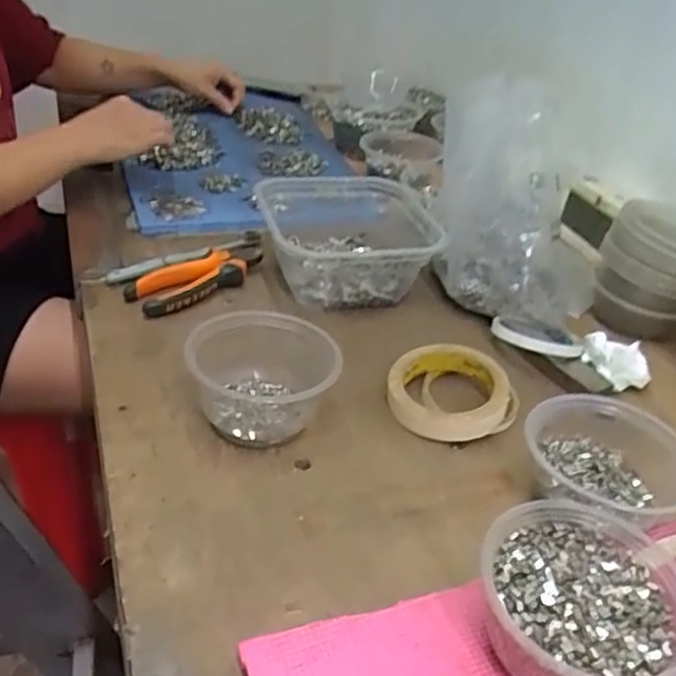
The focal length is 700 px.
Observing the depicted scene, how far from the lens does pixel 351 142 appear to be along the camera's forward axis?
1.040 metres

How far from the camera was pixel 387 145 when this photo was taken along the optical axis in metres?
1.000

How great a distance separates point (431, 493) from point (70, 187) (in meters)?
0.578

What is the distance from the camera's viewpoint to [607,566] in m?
0.396

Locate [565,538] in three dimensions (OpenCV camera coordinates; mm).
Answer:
(133, 118, 410)

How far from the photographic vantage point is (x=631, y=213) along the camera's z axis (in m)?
0.689

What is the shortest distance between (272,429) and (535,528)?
0.209m

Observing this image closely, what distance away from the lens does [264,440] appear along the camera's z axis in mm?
528

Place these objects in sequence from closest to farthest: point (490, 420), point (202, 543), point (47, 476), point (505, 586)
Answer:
point (505, 586)
point (202, 543)
point (490, 420)
point (47, 476)

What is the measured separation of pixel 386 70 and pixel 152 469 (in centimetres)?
80.0

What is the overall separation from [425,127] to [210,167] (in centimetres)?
35.1

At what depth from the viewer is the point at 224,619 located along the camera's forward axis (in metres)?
0.412

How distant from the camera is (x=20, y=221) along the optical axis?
32.65 inches

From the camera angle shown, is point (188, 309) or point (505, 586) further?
point (188, 309)

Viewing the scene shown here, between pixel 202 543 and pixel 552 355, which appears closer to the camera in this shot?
pixel 202 543

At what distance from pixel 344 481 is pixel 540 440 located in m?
0.151

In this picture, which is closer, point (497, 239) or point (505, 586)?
point (505, 586)

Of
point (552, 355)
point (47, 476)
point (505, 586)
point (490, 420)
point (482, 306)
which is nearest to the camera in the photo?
point (505, 586)

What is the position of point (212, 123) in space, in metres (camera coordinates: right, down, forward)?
(-0.187, -0.318, 1.039)

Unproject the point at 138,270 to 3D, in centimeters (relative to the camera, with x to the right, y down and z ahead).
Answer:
(-19.6, -6.6, 68.6)

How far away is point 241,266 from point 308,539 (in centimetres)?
32.0

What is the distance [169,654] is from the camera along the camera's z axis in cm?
39.0

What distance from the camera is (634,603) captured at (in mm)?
379
